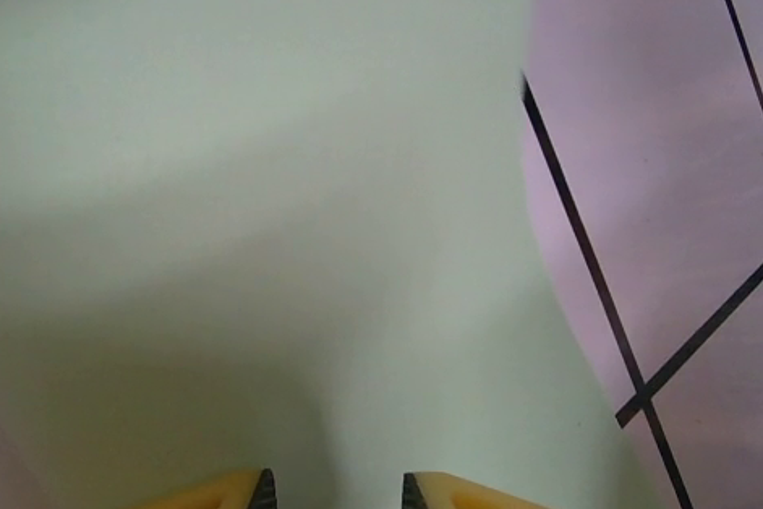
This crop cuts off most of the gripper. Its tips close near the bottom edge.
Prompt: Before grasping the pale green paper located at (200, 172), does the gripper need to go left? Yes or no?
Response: Yes.

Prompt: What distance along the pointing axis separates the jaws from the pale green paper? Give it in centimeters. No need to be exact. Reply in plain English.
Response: For the fingertips to be even with the pale green paper, the arm must advance 2 centimeters.

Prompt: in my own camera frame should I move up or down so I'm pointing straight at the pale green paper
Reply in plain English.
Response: Aiming the end effector at the pale green paper requires, in the camera image, a move up.

